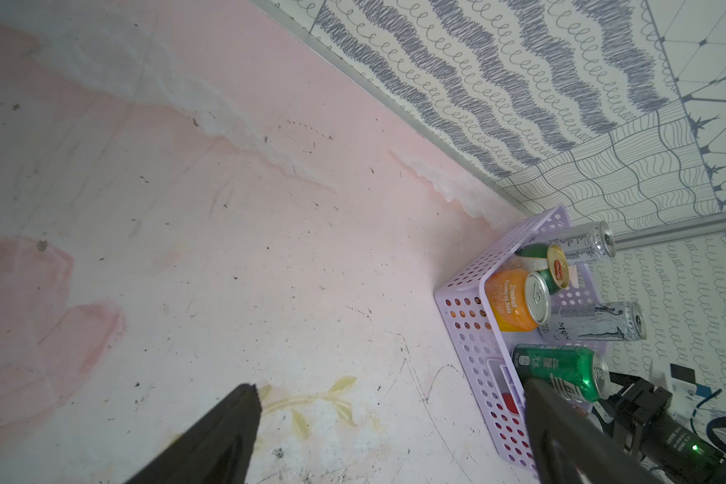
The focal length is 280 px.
Where would you grab the basket near x=482, y=346, its right or left side, to pull it in toward the middle of the image?
A) right
B) left
Answer:
B
If you had to point to where the basket near x=482, y=346 isn't, would you point right or left of centre?
A) right
B) left
Answer:
B
